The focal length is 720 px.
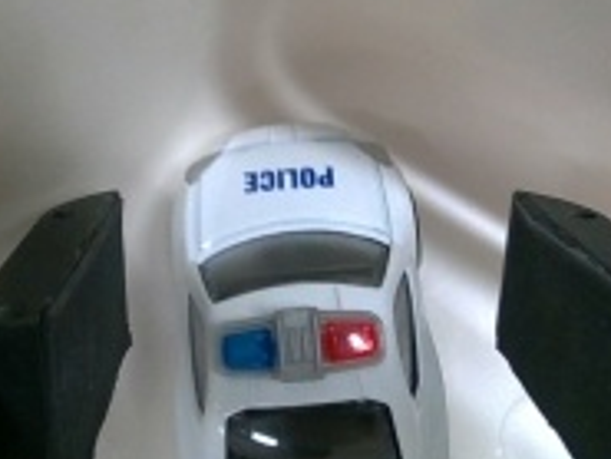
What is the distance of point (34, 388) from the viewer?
0.224ft

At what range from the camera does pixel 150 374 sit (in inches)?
5.23

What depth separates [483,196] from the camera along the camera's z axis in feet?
0.445

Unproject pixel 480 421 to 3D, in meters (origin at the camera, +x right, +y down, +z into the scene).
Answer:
(0.031, 0.035, 0.134)

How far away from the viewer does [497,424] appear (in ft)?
0.440

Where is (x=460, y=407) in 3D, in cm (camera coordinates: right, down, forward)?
(2.8, 3.2, 13.4)

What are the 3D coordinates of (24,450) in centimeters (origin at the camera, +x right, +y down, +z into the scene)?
(-2.8, 2.2, 7.0)

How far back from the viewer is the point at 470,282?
0.135m

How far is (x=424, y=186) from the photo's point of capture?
13.6 cm

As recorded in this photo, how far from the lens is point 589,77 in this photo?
0.125 meters

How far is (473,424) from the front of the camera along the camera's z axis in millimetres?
134

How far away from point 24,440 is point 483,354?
0.089 m

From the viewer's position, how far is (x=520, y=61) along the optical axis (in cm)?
12.5

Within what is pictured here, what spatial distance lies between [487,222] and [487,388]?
0.099 ft
